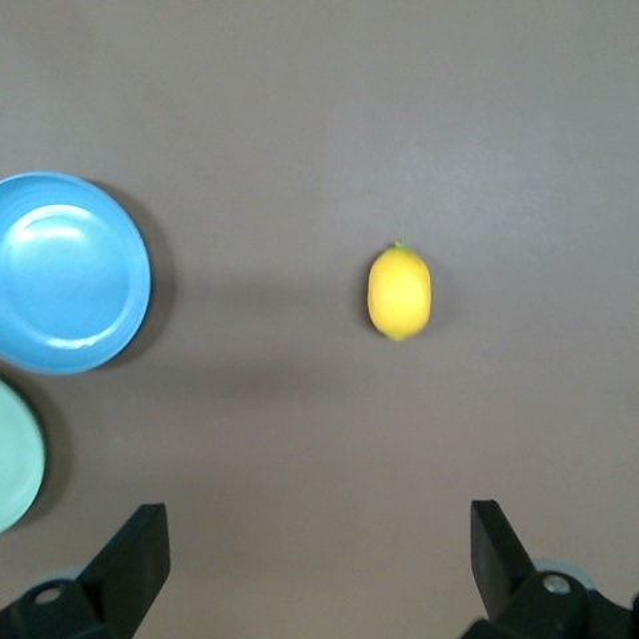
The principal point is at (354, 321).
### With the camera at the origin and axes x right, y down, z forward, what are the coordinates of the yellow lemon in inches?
(1.6, -1.5, 18.5)

